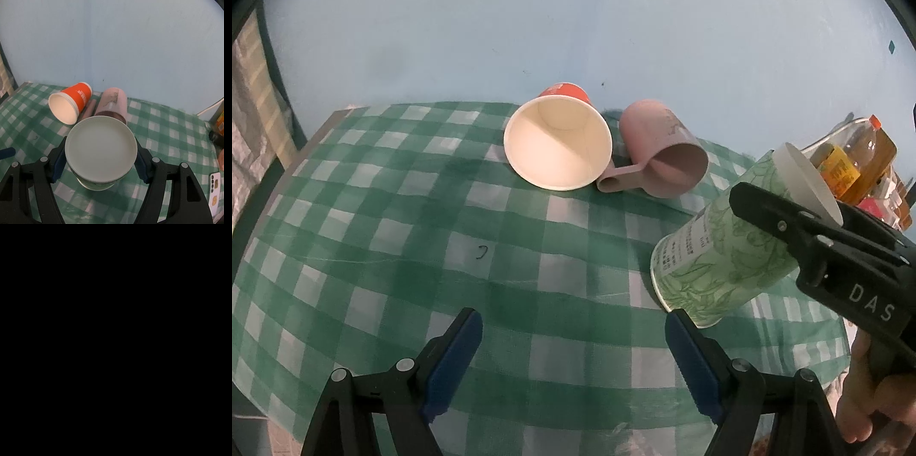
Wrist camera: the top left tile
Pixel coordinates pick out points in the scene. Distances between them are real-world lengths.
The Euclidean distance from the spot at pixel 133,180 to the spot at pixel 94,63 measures 31.9 centimetres.
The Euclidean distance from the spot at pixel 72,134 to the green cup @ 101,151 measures 3.1 centimetres.
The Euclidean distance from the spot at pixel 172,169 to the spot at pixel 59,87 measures 41.6 centimetres.
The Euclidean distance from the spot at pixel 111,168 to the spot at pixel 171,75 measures 29.4 centimetres.
